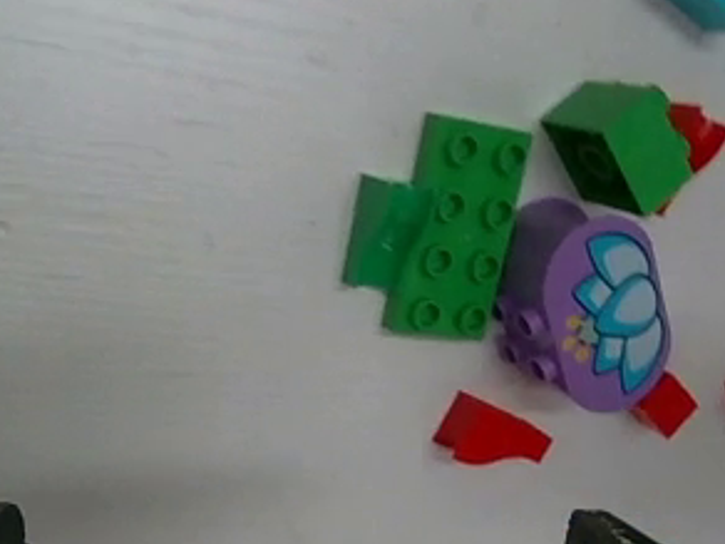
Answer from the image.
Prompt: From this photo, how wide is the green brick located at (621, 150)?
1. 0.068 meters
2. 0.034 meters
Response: 2.

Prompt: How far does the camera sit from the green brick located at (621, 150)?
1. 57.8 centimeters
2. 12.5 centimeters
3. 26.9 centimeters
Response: 3.

